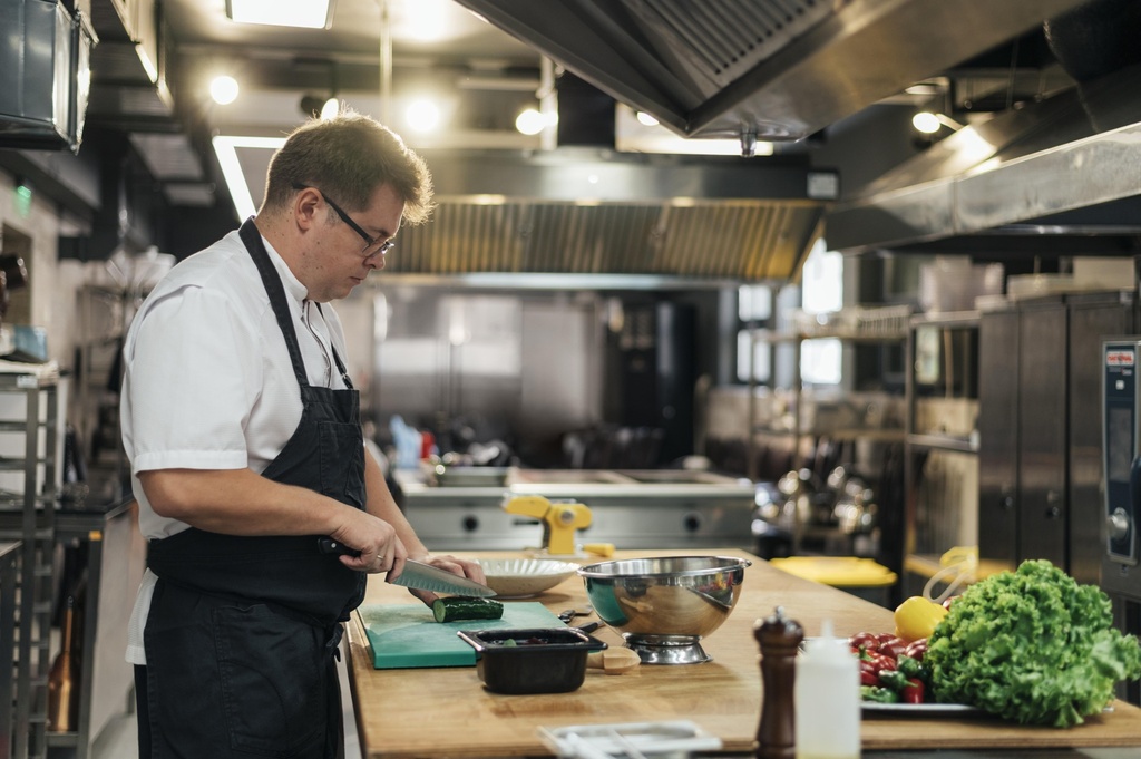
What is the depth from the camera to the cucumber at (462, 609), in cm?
223.6
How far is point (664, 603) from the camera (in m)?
1.980
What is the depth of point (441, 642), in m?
2.143
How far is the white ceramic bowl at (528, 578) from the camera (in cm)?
259.6
